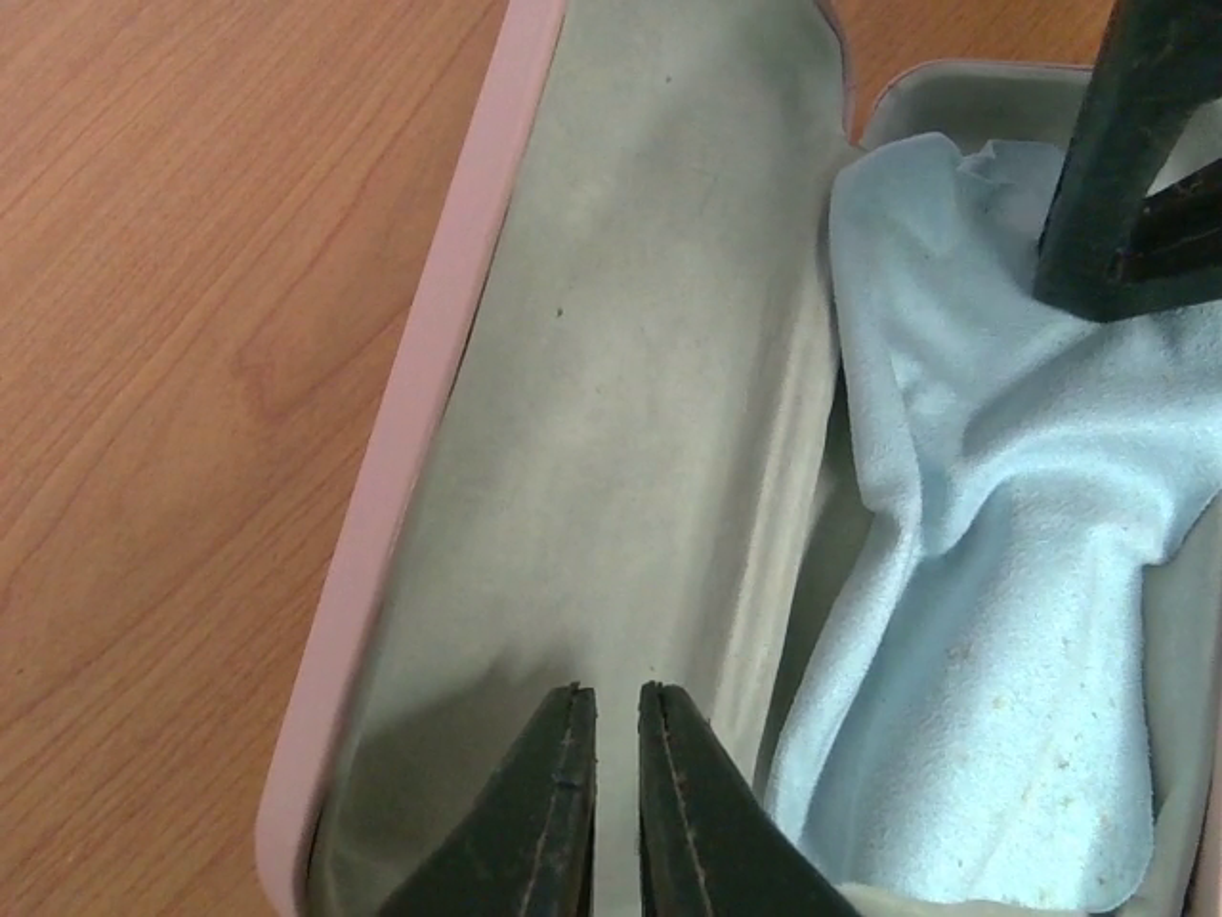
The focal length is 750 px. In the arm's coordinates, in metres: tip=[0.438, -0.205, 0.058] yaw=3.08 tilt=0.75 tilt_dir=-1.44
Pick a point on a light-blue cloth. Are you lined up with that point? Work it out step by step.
Light-blue cloth: pixel (965, 749)
Going straight down, the gripper lands at: (651, 723)
Gap right in the image ≈ 0.047 m
Gap up in the image ≈ -0.003 m
Image right, in the arm's axes = (cos(yaw), sin(yaw)) = (cos(3.08), sin(3.08)) = (-0.998, 0.062)
Image up, in the arm's axes = (-sin(yaw), cos(yaw)) = (-0.062, -0.998)
Move = gap right · image right + gap up · image up = 0.047 · (-0.998, 0.062) + (-0.003) · (-0.062, -0.998) = (-0.047, 0.006) m
Goal = tip + move = (0.438, -0.205) + (-0.047, 0.006) = (0.391, -0.199) m
Length of the move = √((-0.047)² + 0.006²) = 0.047 m
Lined up (within 0.02 m)? 0.047 ≥ 0.02, so no
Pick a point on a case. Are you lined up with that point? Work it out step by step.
Case: pixel (604, 497)
Going straight down, the gripper lands at: (651, 723)
Gap right in the image ≈ -0.007 m
Gap up in the image ≈ 0.040 m
Image right, in the arm's axes = (cos(yaw), sin(yaw)) = (cos(3.08), sin(3.08)) = (-0.998, 0.062)
Image up, in the arm's axes = (-sin(yaw), cos(yaw)) = (-0.062, -0.998)
Move = gap right · image right + gap up · image up = -0.007 · (-0.998, 0.062) + 0.040 · (-0.062, -0.998) = (0.005, -0.040) m
Goal = tip + move = (0.438, -0.205) + (0.005, -0.040) = (0.443, -0.245) m
Length of the move = √(0.005² + (-0.040)²) = 0.040 m
Lined up (within 0.02 m)? 0.040 ≥ 0.02, so no
